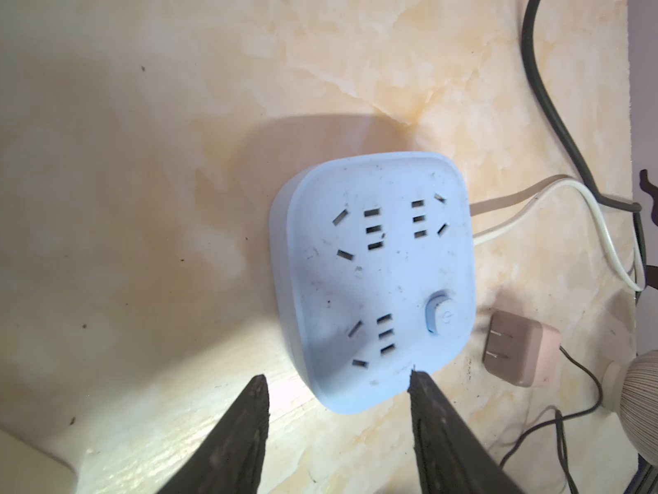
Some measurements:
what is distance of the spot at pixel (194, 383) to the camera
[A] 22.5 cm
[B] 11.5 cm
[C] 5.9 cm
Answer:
B
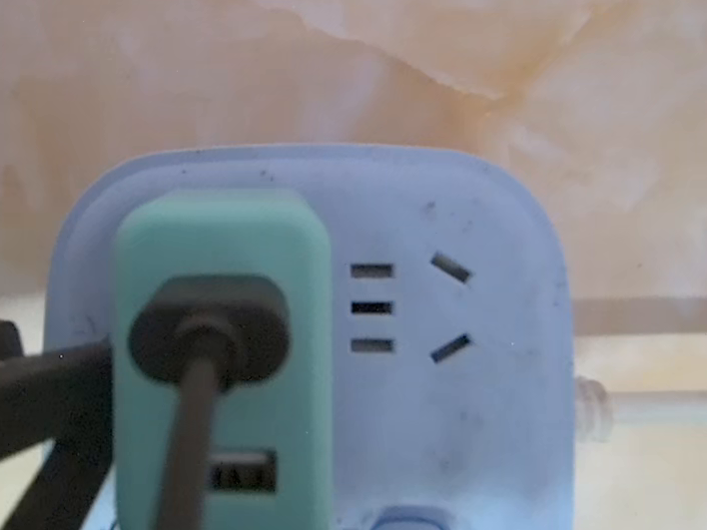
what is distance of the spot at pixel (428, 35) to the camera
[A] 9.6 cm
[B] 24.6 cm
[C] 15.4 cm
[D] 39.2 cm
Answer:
C
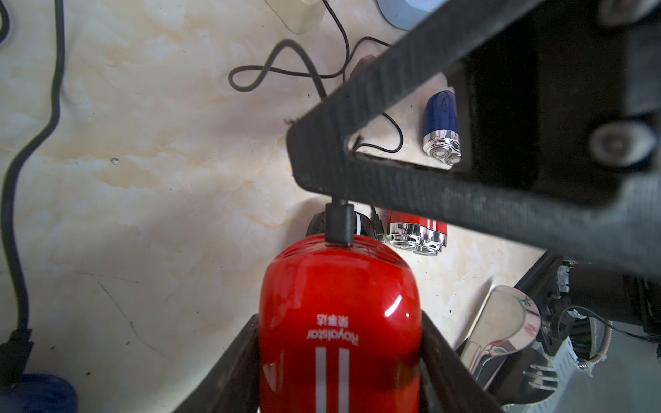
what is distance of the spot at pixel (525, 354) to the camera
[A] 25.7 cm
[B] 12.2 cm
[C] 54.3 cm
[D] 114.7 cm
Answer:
A
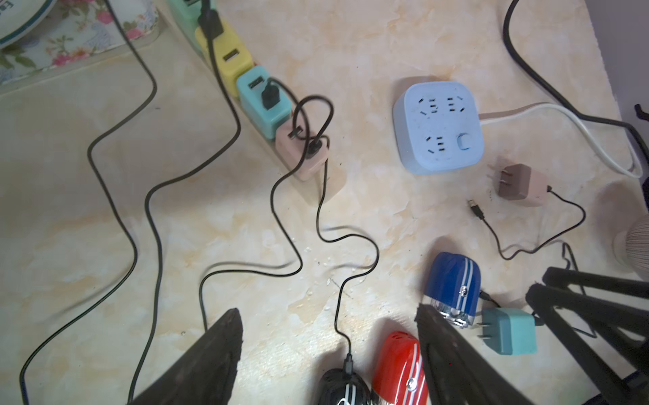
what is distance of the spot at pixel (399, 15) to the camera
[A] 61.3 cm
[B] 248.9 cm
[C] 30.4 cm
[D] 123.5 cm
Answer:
C
